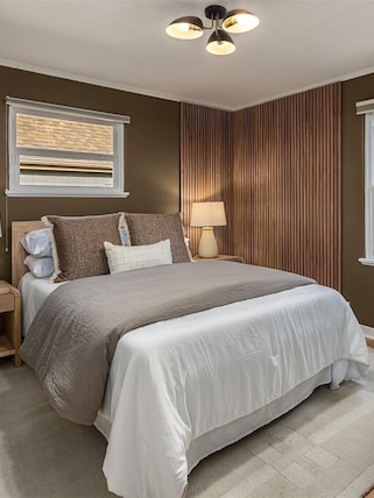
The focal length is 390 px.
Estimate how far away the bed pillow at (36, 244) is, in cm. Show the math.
Opposite edges: (20, 242), (51, 242)
Physical size ≈ 24.6 cm
Size in the image = 51 - 20 = 31 px
Depth = focal length * physical size / size in the image = 390 * 24.6 / 31 = 309.5 cm
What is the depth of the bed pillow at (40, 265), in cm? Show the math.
Opposite edges: (24, 265), (53, 265)
Physical size ≈ 22.9 cm
Size in the image = 53 - 24 = 29 px
Depth = focal length * physical size / size in the image = 390 * 22.9 / 29 = 308.0 cm
